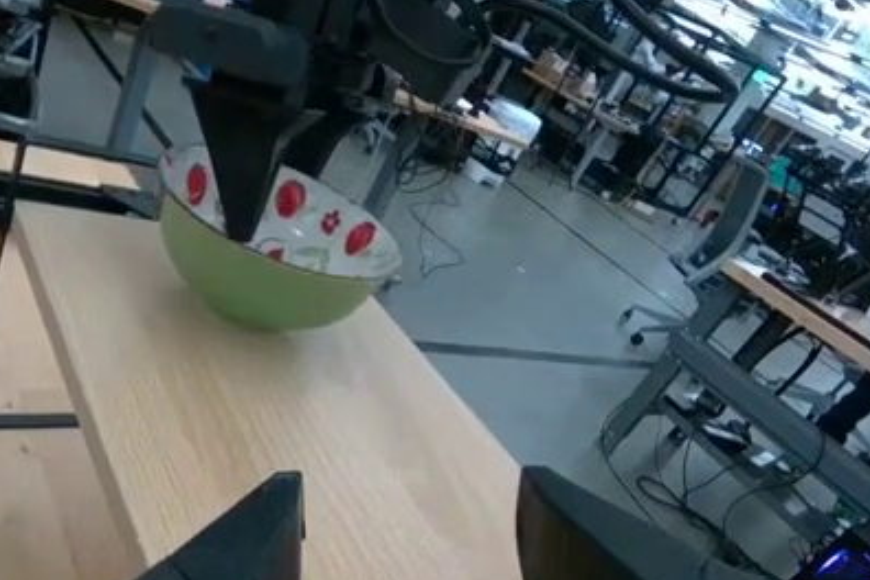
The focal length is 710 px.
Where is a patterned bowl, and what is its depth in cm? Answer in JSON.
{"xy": [284, 282], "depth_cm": 28.5}
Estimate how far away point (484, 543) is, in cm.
27.9
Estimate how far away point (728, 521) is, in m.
2.325
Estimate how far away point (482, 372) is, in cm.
260.2
